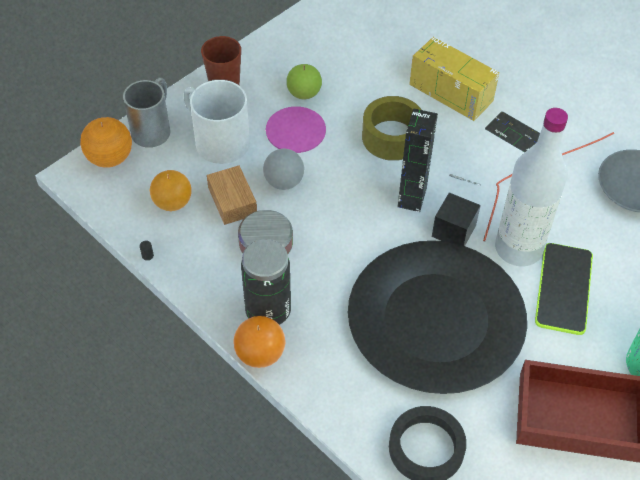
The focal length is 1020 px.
Q: How far does the camera sit from the phone at pixel <564, 289>? I need it in metres. Just the number.
A: 1.55
Q: i need the depth for the box at pixel <453, 78>
I need it in metres. Just the number.
A: 1.72
Q: Is the jar at pixel <266, 280> more distant from the camera than 2.4m?
A: no
Q: How far from the camera would you say the surface at <580, 202> is? I need it in metres. Just the number.
A: 1.66
Q: Please report the distance between the lens and the surface at <305, 212>. I need it in metres. Just the number.
A: 1.64
Q: The phone at pixel <564, 289> is how far from the box at pixel <453, 78>? I need it in metres. Just the number.
A: 0.41
